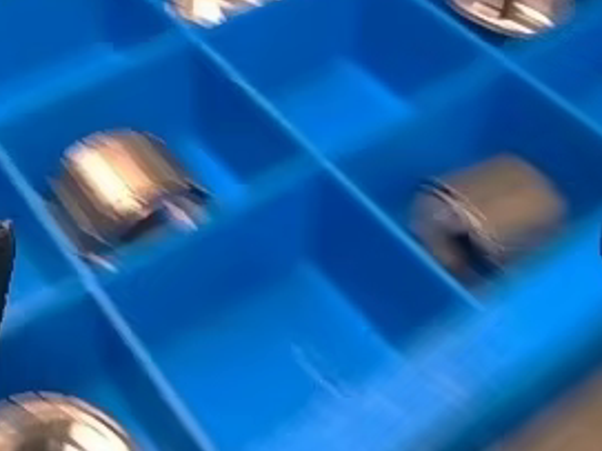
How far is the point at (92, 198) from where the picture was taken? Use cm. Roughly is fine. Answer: It's 20 cm away.
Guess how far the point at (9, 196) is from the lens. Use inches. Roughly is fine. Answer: I'd estimate 8 in.
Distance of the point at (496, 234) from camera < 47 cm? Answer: Yes.
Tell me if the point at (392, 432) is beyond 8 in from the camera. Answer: No.
